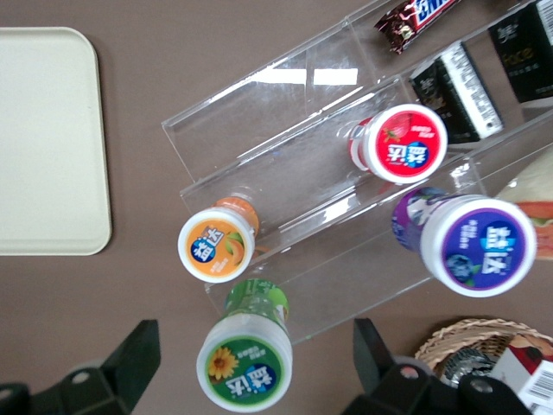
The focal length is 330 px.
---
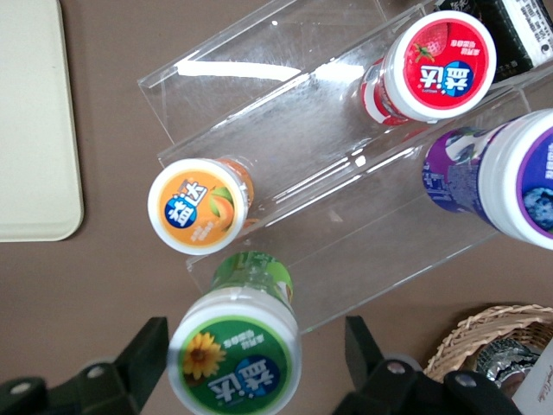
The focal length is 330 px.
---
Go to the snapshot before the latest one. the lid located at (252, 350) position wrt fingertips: left 1cm, down 3cm, forward 3cm
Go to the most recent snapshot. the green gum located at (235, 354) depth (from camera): 13cm
